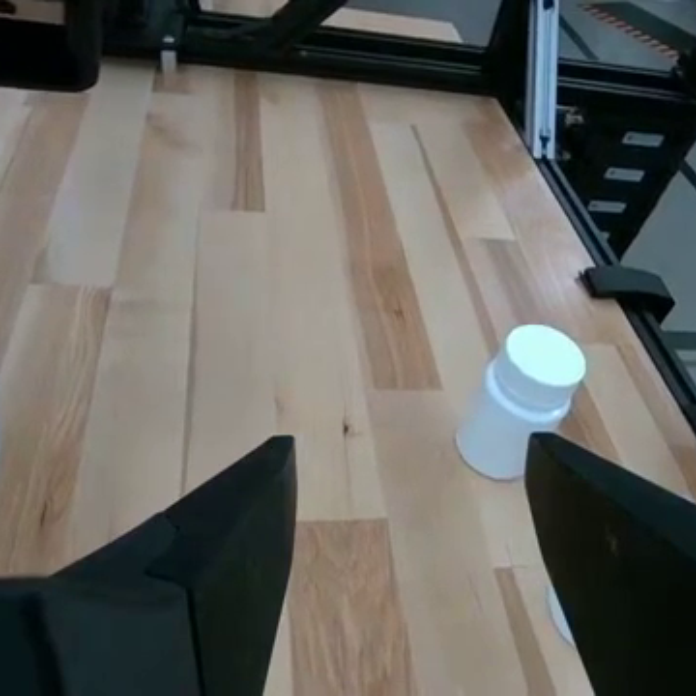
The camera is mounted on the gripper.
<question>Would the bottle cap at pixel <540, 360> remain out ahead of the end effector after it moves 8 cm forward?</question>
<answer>Yes</answer>
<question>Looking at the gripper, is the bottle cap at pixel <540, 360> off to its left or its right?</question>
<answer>Right</answer>
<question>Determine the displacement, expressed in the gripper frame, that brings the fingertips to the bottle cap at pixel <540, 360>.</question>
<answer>Right: 6.4 cm / down: 3.7 cm / forward: 15.1 cm</answer>
